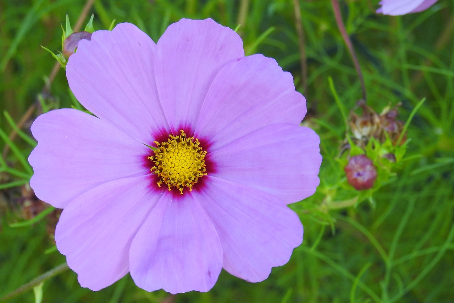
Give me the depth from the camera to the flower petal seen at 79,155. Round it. 16 cm.
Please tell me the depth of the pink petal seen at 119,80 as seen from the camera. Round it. 16 cm.
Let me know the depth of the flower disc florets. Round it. 18 cm.
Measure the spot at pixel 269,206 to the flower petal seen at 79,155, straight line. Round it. 5 cm.
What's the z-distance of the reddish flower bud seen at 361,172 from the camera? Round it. 18 cm.
